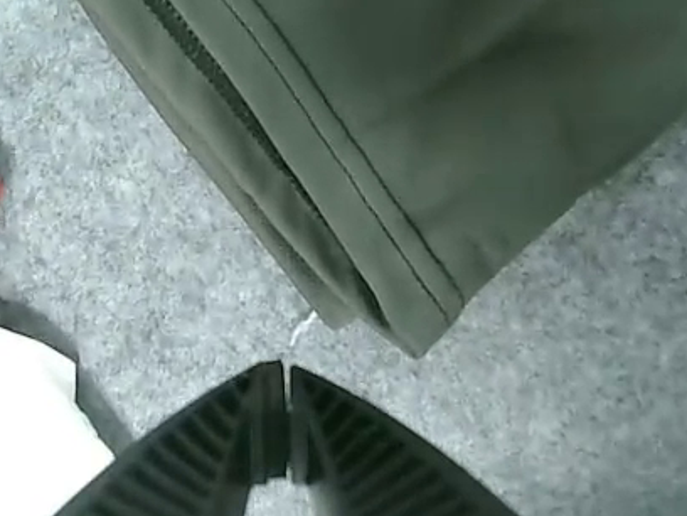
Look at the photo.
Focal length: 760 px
The z-distance from the camera to pixel (x=312, y=255) is 0.20 m.
From the lens, pixel (x=140, y=147) is about 0.21 m away.
The distance between the lens and pixel (x=482, y=36) is 0.19 m.
From the viewpoint of this photo, pixel (x=645, y=491) is 0.22 m away.
Pixel (x=612, y=196) and pixel (x=645, y=491) sit about 0.09 m from each other.
Measured in 3D, the distance from pixel (x=482, y=36) to pixel (x=312, y=255) is 0.07 m.
Relative to the camera, pixel (x=10, y=258) sits at a depth of 0.22 m.
